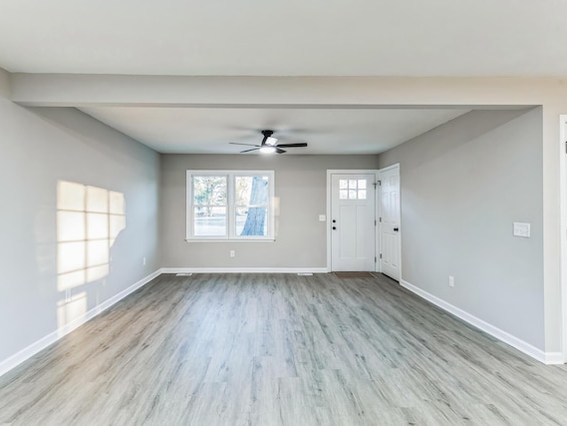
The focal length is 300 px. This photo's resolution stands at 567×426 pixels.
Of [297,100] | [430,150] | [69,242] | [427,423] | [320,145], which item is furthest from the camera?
[320,145]

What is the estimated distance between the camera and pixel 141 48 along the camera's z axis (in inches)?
84.9

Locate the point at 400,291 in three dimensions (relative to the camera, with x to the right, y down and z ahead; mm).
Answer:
(1868, 1266, 4919)

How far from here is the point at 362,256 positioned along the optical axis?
639 centimetres

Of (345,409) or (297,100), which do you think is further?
(297,100)

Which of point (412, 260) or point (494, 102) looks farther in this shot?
point (412, 260)

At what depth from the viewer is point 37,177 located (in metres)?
2.80

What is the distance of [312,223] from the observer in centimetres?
633

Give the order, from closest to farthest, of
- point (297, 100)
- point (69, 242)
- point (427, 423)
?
point (427, 423) → point (297, 100) → point (69, 242)

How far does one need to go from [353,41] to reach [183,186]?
4820 millimetres

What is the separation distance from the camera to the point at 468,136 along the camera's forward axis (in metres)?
3.63

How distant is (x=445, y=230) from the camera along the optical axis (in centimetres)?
408

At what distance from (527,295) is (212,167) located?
17.3 feet

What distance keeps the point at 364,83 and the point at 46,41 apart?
2462 mm

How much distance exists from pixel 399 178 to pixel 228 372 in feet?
14.3

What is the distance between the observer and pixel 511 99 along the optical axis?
8.93 feet

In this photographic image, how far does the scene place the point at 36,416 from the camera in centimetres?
189

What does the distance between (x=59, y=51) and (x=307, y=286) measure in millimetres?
4411

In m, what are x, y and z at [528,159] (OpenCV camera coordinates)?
(2.24, -0.49, 2.84)

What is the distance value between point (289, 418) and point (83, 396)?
1484 millimetres

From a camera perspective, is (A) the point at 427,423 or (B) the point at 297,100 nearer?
(A) the point at 427,423

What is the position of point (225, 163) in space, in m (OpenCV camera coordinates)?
(-1.20, -1.03, 6.19)

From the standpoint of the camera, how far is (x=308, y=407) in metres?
2.03
